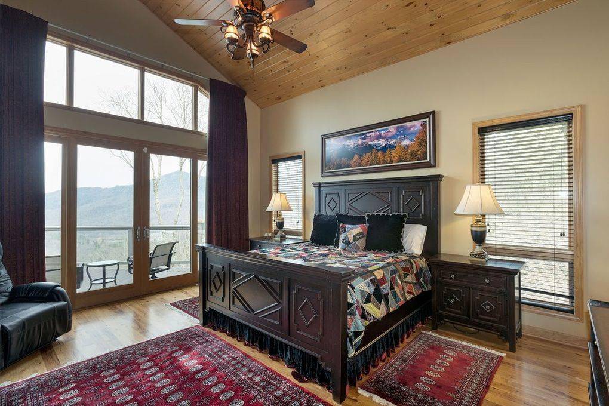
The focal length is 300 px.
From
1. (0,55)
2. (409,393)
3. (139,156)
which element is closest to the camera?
(409,393)

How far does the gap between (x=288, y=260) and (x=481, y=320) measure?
6.57 ft

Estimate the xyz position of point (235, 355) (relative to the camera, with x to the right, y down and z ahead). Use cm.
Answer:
(-61, 135, 264)

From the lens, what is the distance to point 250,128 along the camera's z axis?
229 inches

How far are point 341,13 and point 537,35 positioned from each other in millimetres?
2078

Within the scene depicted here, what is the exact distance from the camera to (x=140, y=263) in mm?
4375

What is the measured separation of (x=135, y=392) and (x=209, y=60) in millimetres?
4846

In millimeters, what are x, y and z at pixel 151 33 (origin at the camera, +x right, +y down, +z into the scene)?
(-2316, -2559, 4500)

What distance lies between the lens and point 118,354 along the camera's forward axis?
265cm

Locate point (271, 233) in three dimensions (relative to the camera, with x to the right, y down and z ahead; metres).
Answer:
(-0.64, 0.58, 5.71)

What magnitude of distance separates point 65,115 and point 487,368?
5.26 m

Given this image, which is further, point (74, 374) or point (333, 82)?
point (333, 82)

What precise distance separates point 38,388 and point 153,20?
15.6ft

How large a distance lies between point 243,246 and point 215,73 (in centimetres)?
312

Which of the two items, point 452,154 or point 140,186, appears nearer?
point 452,154

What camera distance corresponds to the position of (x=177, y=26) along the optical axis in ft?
15.1

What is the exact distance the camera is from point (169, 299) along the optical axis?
14.0 ft

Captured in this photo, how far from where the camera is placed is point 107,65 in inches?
165

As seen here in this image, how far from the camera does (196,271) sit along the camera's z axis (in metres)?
5.08

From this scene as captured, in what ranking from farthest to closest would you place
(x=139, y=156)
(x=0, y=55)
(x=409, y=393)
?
(x=139, y=156)
(x=0, y=55)
(x=409, y=393)

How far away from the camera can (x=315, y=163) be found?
503cm

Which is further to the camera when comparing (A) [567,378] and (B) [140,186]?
(B) [140,186]

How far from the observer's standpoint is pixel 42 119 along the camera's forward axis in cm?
340
